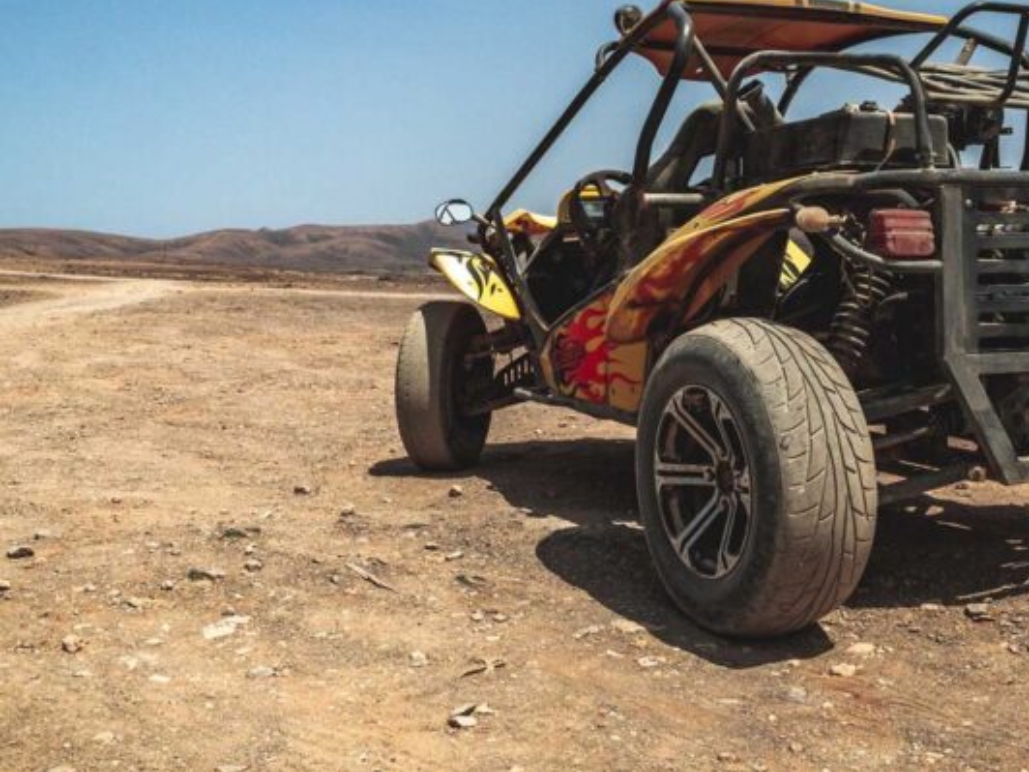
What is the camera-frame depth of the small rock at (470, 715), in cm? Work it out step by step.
Opposite edges: (448, 727), (490, 706)
True span across the line of sight ≈ 11.5 cm
Apparent span = √((490 - 448)² + (727 - 706)²) = 47 px
Focal length ≈ 1230 px
Distance = focal length × true span / apparent span = 1230 × 11.5 / 47 = 301.0 cm
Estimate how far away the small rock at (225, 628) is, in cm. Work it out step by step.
Opposite edges: (201, 635), (249, 619)
True span across the line of sight ≈ 15.0 cm
Apparent span = √((249 - 201)² + (635 - 619)²) = 51 px
Distance = focal length × true span / apparent span = 1230 × 15.0 / 51 = 361.8 cm
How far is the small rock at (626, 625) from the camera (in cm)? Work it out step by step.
Opposite edges: (611, 620), (643, 631)
True span across the line of sight ≈ 10.3 cm
Apparent span = √((643 - 611)² + (631 - 620)²) = 34 px
Distance = focal length × true span / apparent span = 1230 × 10.3 / 34 = 372.6 cm
